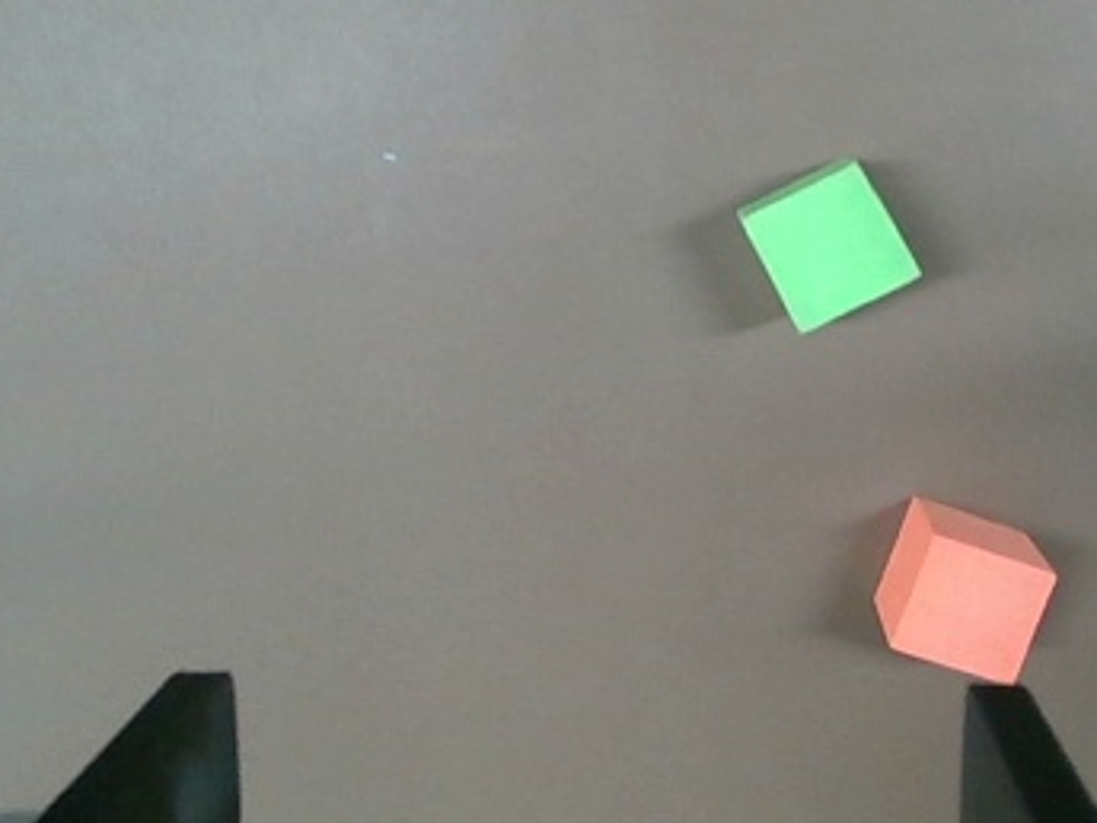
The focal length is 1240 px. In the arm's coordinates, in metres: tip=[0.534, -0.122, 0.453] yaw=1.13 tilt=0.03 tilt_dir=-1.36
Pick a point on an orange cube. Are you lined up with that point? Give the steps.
Orange cube: at (964, 588)
Going straight down, the gripper lands at: (683, 304)
Offset right in the picture ≈ 0.130 m
Offset up in the picture ≈ -0.130 m
Picture right, in the arm's axes = (cos(yaw), sin(yaw)) = (cos(1.13), sin(1.13)) = (0.427, 0.904)
Picture up, in the arm's axes = (-sin(yaw), cos(yaw)) = (-0.904, 0.427)
Move = offset right * picture right + offset up * picture up = 0.130 * (0.427, 0.904) + (-0.130) * (-0.904, 0.427) = (0.173, 0.062) m
Target = tip + move = (0.534, -0.122) + (0.173, 0.062) = (0.707, -0.060) m
Length of the move = sqrt(0.173^2 + 0.062^2) = 0.184 m
Lined up (within 0.02 m)? 0.184 >= 0.02, so no
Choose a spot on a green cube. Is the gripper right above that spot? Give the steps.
Green cube: at (830, 247)
Going straight down, the gripper lands at: (683, 304)
Offset right in the picture ≈ 0.068 m
Offset up in the picture ≈ 0.032 m
Picture right, in the arm's axes = (cos(yaw), sin(yaw)) = (cos(1.13), sin(1.13)) = (0.427, 0.904)
Picture up, in the arm's axes = (-sin(yaw), cos(yaw)) = (-0.904, 0.427)
Move = offset right * picture right + offset up * picture up = 0.068 * (0.427, 0.904) + 0.032 * (-0.904, 0.427) = (0.000, 0.075) m
Target = tip + move = (0.534, -0.122) + (0.000, 0.075) = (0.534, -0.047) m
Length of the move = sqrt(0.000^2 + 0.075^2) = 0.075 m
Lined up (within 0.02 m)? 0.075 >= 0.02, so no
